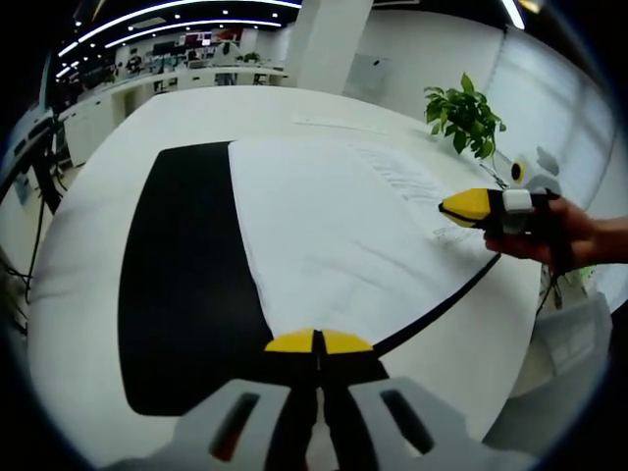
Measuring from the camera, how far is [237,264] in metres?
0.14

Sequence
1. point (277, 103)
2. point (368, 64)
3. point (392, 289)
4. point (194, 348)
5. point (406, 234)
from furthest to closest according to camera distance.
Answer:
point (368, 64) > point (277, 103) > point (406, 234) > point (392, 289) > point (194, 348)

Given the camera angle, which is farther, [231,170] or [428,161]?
[428,161]

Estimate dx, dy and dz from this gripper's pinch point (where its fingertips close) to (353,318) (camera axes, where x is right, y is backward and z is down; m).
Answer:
(0.022, -0.016, -0.002)

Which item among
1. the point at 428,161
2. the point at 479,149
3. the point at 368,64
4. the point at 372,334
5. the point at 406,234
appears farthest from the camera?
the point at 368,64

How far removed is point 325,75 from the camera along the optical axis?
221.1 centimetres

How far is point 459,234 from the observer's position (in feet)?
0.78

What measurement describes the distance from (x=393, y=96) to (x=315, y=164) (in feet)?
10.02

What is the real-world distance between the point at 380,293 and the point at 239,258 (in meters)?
0.11

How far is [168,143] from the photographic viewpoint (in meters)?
0.25

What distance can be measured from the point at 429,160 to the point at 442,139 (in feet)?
1.27

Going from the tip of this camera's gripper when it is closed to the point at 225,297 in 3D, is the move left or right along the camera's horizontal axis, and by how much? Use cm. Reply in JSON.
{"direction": "left", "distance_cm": 6.5}

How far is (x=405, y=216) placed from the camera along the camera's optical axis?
0.23m

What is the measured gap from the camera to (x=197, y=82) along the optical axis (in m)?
1.36

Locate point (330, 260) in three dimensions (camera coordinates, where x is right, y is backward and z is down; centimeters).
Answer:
(1.1, -16.2, 2.0)

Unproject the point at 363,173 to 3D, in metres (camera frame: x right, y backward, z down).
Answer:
(0.066, -0.277, -0.088)

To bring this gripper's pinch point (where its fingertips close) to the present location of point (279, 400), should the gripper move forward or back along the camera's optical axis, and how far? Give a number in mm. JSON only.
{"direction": "back", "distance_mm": 64}

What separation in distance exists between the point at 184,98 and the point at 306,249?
709 millimetres

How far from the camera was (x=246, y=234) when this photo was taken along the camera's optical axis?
163 mm

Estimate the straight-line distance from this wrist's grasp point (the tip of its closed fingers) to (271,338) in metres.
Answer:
0.03

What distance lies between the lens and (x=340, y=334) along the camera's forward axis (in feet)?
0.33

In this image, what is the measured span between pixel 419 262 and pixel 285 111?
47.5 cm

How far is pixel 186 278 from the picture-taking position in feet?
0.41

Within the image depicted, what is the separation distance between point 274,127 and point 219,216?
0.26m

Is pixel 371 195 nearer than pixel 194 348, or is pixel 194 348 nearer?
pixel 194 348

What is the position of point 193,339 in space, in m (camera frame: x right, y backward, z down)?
(-0.076, -0.100, 0.064)

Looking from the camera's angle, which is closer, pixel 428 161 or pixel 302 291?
pixel 302 291
